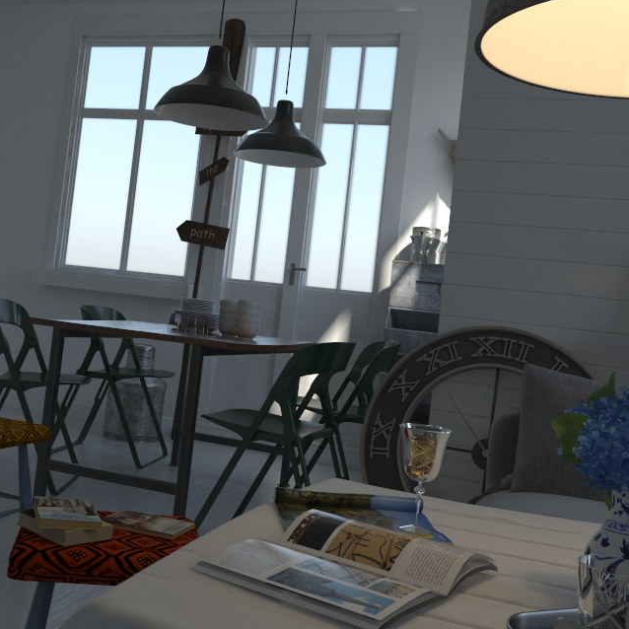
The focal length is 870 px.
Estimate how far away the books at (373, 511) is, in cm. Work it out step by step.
Endpoints: (275, 488), (450, 541)
Real span ~ 34.7 cm
Span in the image = sqrt((450 - 275)**2 + (541 - 488)**2) = 183 px
Distance = focal length * real span / span in the image = 870 * 34.7 / 183 = 165.0 cm
